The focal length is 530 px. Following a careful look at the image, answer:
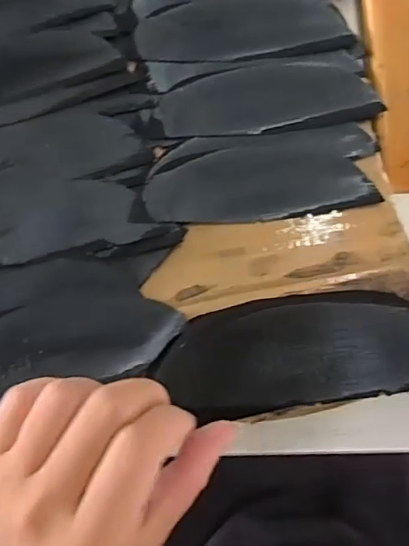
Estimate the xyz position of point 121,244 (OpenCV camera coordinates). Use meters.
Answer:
(-0.047, -0.018, 0.312)

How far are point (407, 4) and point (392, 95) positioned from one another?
66 millimetres

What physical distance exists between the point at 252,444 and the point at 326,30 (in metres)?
0.263

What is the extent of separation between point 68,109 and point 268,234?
5.84 inches

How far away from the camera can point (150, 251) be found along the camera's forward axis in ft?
1.023

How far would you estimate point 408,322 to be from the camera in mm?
258

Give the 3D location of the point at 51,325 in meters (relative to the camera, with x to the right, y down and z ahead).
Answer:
(-0.085, 0.028, 0.306)

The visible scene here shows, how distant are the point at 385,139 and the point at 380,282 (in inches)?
3.75

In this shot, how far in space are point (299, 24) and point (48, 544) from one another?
320 millimetres

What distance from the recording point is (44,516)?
0.193 meters

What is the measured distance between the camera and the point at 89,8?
345 millimetres

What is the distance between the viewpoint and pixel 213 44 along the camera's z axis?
33.9 cm

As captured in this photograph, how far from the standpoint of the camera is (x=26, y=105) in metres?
0.332

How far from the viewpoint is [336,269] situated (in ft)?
1.007

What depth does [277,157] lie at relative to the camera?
1.059ft

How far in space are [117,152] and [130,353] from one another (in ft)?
0.400

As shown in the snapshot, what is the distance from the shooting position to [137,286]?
1.014ft

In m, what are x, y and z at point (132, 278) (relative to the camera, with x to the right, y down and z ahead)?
(-0.041, 0.002, 0.309)
